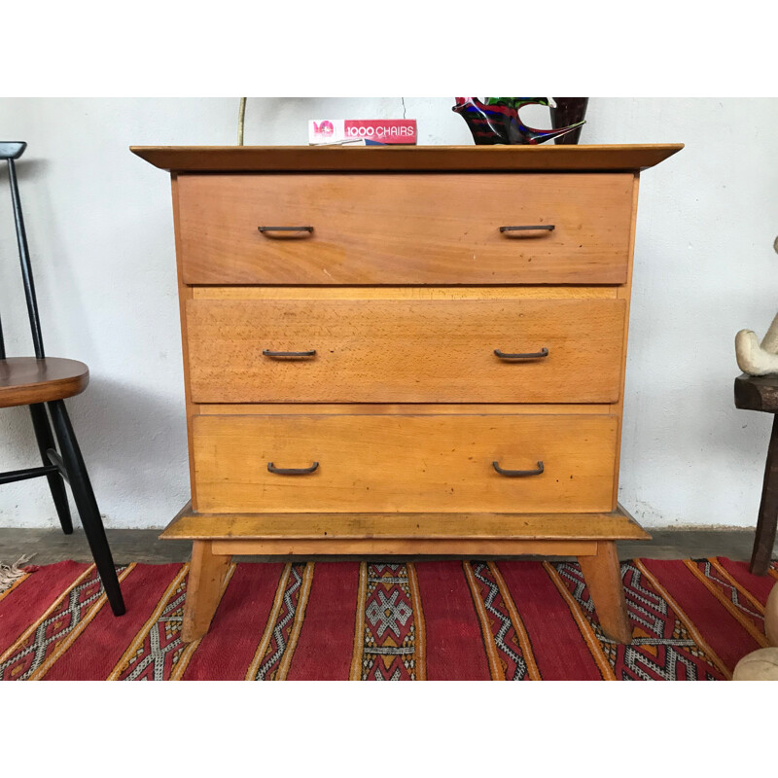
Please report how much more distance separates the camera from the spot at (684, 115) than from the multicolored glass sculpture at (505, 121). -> 0.38 m, approximately.
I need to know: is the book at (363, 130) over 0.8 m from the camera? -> yes
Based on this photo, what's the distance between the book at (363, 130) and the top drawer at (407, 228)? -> Roughly 0.23 m.
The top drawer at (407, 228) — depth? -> I'd estimate 1.20 m.
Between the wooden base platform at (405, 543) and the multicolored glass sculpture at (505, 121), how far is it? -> It's about 0.75 m.
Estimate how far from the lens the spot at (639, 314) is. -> Roughly 1.71 m from the viewpoint.
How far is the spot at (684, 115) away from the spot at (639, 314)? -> I get 0.45 m.
